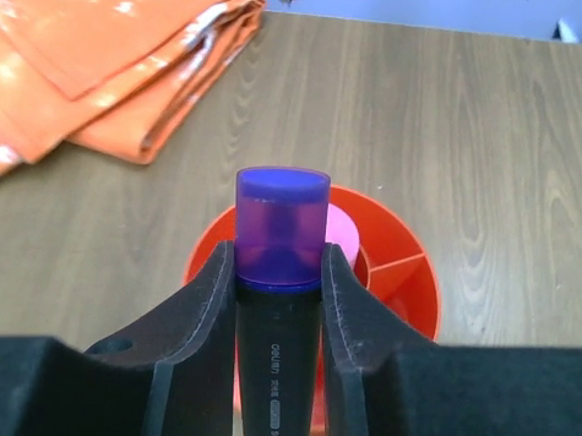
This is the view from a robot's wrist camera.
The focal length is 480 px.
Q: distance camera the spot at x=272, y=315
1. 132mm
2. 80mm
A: 1
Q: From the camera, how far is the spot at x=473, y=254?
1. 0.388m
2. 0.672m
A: 1
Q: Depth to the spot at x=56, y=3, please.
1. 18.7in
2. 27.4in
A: 1
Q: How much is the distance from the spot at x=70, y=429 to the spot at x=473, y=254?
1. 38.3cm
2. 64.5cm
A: 1
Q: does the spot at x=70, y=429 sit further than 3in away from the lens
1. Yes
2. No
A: 2
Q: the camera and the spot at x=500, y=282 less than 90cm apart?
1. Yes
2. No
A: 1
